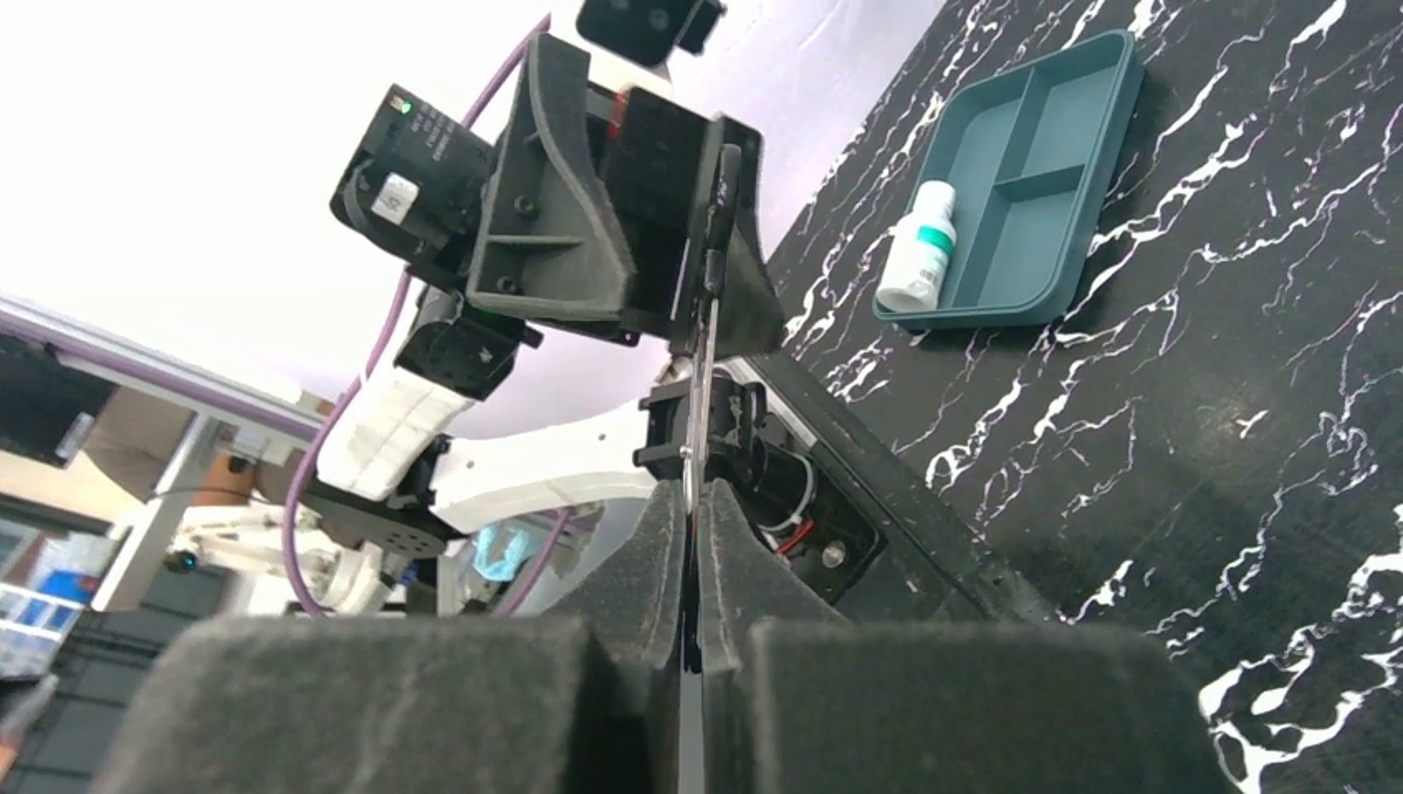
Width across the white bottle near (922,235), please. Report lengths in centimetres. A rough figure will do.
Approx. 4 centimetres
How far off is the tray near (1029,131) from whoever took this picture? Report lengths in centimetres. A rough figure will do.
Approx. 54 centimetres
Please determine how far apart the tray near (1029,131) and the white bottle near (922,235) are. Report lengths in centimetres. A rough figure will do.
Approx. 12 centimetres
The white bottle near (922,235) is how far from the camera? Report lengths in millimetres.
Approx. 533 millimetres
